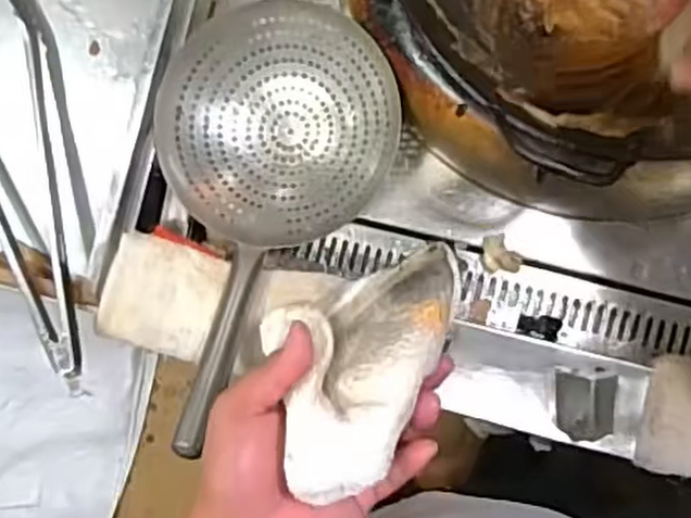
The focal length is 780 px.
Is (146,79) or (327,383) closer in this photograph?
(327,383)

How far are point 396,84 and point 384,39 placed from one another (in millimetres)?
43

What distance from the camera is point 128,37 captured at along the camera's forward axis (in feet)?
2.50

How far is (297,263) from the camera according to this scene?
824 mm

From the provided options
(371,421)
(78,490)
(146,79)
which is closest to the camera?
(371,421)

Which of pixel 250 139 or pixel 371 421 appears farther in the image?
pixel 250 139

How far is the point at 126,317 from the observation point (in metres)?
0.74

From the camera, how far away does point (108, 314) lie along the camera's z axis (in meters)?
0.74

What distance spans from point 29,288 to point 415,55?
414 millimetres

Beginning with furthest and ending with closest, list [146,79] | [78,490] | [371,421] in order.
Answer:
[78,490] → [146,79] → [371,421]

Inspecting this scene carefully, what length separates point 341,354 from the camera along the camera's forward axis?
1.553 feet

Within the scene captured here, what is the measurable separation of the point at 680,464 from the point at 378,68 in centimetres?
44.6

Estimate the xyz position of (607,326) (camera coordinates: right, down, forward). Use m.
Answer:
(0.261, 0.065, 0.790)

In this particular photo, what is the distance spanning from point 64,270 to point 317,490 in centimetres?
39.9

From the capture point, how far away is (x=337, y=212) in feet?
2.49

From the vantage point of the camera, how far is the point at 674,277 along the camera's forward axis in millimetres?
773

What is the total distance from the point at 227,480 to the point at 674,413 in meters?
0.43

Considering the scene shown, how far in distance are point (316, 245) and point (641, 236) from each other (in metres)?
0.32

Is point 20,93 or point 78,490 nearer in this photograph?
point 20,93

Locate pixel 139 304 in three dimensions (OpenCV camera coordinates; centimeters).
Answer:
(-19.5, 4.2, 74.0)

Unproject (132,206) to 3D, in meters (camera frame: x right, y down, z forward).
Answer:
(-0.206, -0.051, 0.747)

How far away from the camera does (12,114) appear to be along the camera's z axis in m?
0.78

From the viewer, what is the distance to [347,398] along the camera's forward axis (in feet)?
1.47
